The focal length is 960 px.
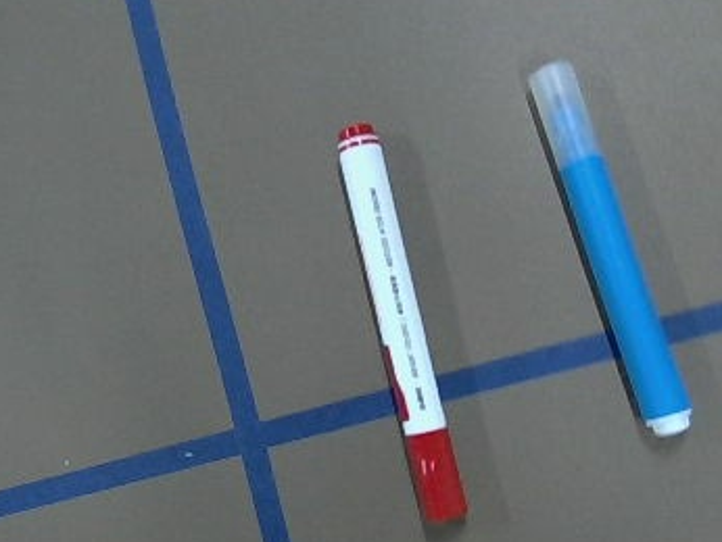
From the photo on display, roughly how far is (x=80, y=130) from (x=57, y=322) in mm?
77

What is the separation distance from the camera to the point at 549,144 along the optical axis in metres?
0.34

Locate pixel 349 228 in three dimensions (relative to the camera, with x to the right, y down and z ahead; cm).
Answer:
(-0.4, -1.6, 35.8)

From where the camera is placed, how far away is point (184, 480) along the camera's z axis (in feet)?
1.17

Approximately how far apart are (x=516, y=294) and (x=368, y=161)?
7.1cm

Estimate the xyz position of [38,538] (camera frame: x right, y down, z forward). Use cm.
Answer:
(-12.5, 10.4, 36.4)

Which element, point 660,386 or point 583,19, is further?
point 583,19

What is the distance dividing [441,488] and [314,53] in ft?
0.55

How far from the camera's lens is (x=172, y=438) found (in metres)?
0.36

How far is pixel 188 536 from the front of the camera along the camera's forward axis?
354 mm

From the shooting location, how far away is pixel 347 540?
34.3 cm

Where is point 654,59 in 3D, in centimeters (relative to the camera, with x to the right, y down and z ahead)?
(10.2, -7.4, 34.6)

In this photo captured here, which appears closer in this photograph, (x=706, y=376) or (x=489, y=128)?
(x=706, y=376)

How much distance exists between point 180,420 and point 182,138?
0.11m

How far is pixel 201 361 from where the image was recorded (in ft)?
1.19

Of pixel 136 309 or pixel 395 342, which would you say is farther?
pixel 136 309

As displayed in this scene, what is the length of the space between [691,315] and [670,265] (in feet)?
0.06

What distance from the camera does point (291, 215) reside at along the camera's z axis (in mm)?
362

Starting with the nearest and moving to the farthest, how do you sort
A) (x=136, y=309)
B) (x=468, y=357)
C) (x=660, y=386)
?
(x=660, y=386) → (x=468, y=357) → (x=136, y=309)

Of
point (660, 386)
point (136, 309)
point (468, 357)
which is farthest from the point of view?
point (136, 309)

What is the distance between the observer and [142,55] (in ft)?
1.25

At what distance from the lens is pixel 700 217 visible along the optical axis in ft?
1.10

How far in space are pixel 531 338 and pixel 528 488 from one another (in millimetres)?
53
